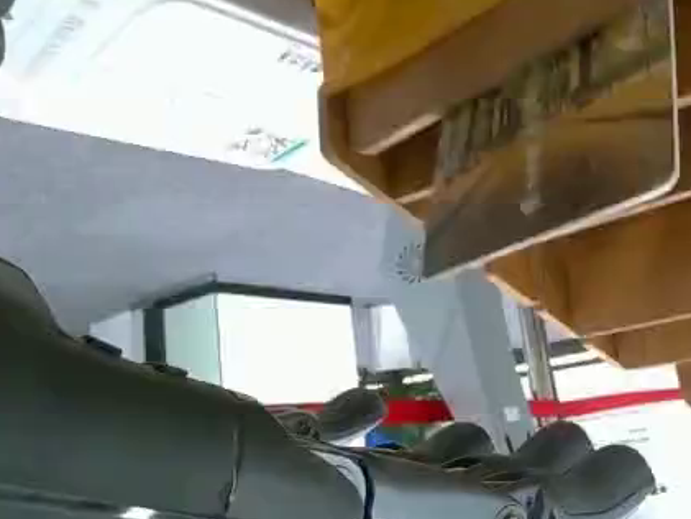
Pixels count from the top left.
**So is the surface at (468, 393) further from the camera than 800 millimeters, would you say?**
yes

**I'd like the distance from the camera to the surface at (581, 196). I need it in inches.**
4.3 inches

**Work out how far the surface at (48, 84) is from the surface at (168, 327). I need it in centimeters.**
347.3 centimeters

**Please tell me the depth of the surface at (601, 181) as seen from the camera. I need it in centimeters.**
10.6 centimeters

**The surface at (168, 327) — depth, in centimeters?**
357.9 centimeters

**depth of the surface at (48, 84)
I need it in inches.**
8.1 inches

